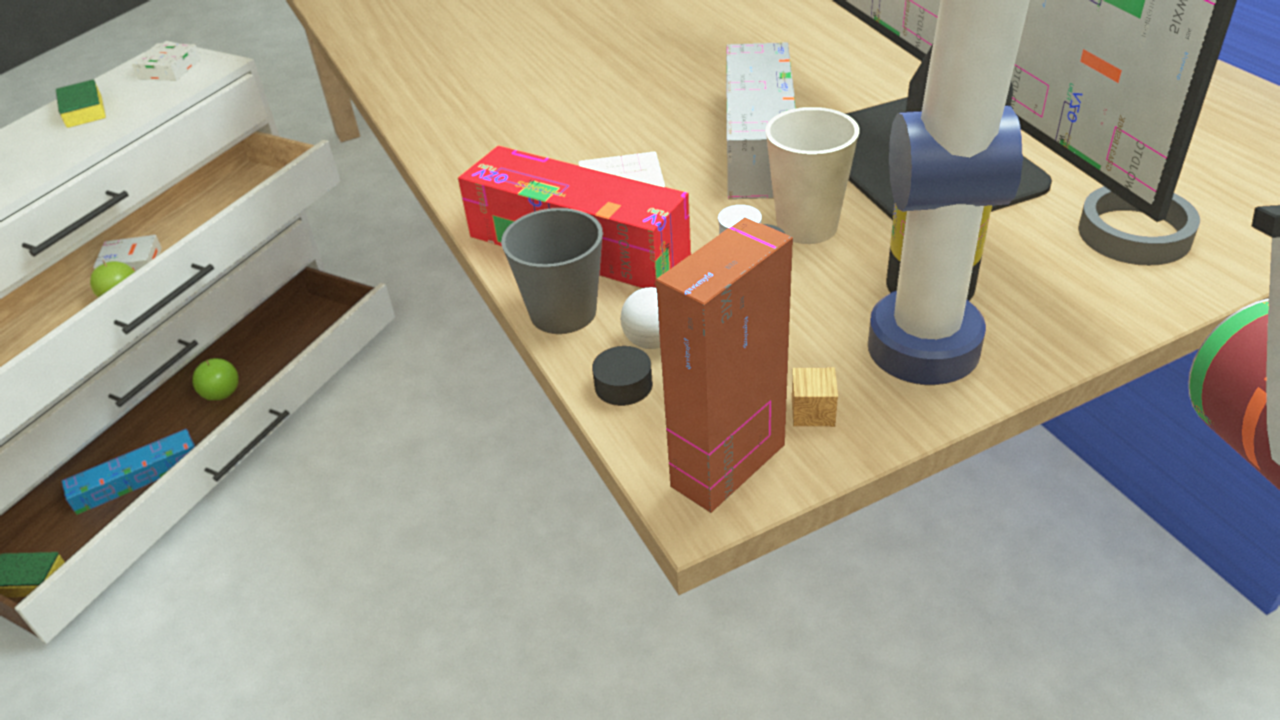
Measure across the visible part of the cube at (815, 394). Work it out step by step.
Actual size ≈ 4.3 cm
Endpoints: (815, 368), (815, 426)
Size in the image = 426 − 368 = 58 px
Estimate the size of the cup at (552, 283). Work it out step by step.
Actual size ≈ 10.7 cm
Endpoints: (552, 209), (552, 333)
Size in the image = 333 − 209 = 124 px
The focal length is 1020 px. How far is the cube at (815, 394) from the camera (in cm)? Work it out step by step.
Distance = focal length × actual size / size in the image = 1020 × 4.3 / 58 = 75.6 cm
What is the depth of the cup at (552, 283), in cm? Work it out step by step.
Distance = focal length × actual size / size in the image = 1020 × 10.7 / 124 = 88.0 cm
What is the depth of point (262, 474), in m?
1.706
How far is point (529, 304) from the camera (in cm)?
85.7
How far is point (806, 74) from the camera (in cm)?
119.8
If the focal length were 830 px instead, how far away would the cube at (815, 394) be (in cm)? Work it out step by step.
Distance = focal length × actual size / size in the image = 830 × 4.3 / 58 = 61.5 cm
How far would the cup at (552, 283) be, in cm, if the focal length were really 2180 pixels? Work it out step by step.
Distance = focal length × actual size / size in the image = 2180 × 10.7 / 124 = 188.1 cm
